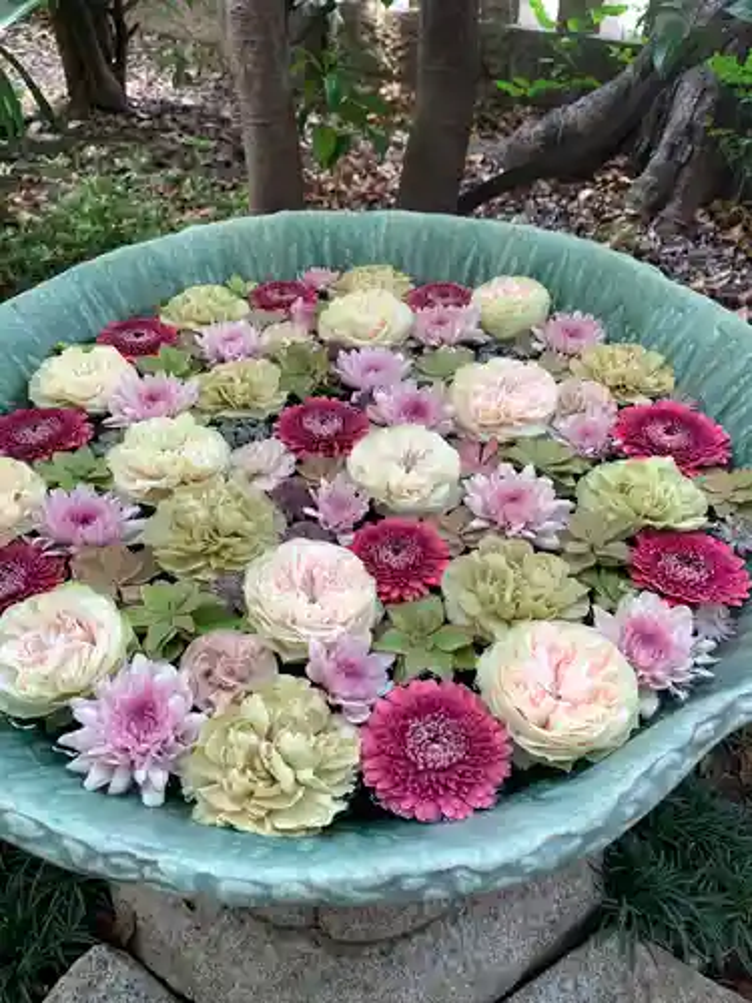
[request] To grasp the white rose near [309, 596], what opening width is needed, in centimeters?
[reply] Around 7.7 centimeters, I'd say.
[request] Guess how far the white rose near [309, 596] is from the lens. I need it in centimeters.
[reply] Approximately 102.5 centimeters.
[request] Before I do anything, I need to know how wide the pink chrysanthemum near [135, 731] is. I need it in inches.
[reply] I'd put it at 3.1 inches.
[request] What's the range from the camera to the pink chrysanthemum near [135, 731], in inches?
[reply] I'd say 37.6 inches.
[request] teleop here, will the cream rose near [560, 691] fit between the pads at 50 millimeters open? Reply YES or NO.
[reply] NO
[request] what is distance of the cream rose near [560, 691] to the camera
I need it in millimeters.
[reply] Around 969 millimeters.
